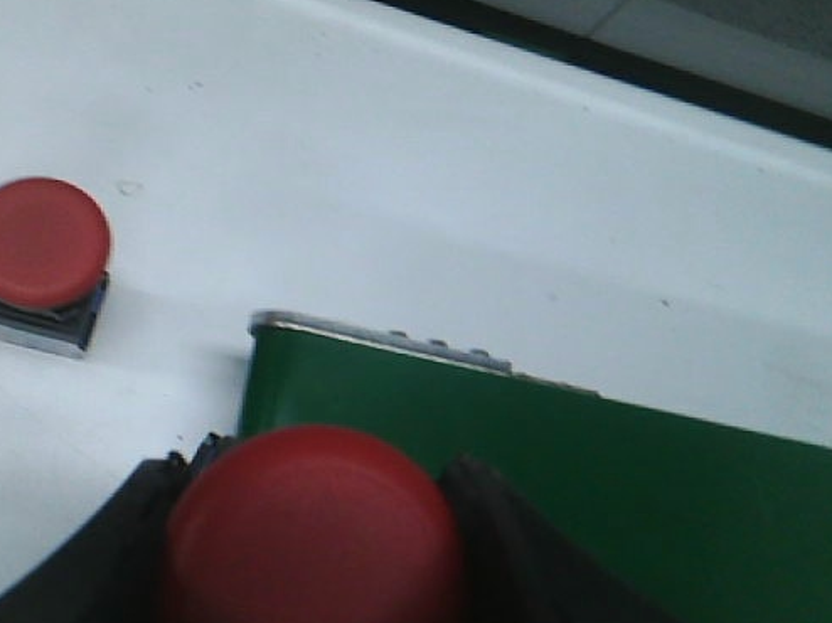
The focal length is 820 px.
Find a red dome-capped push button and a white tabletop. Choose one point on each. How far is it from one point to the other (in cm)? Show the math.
Red dome-capped push button: pixel (312, 591), depth: about 9.9 cm
White tabletop: pixel (447, 179), depth: about 35.2 cm
Offset in the image plane: about 11.1 cm
Depth offset = 35.2 - 9.9 = 25.3 cm
Straight-line distance = sqrt(offset in the image plane^2 + depth offset^2) = sqrt(11.1^2 + 25.3^2) = 27.6 cm
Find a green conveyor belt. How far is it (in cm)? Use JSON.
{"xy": [581, 500], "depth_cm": 25.3}
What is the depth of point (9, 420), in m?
0.282
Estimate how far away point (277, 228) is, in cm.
32.6
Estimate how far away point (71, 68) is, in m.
0.321
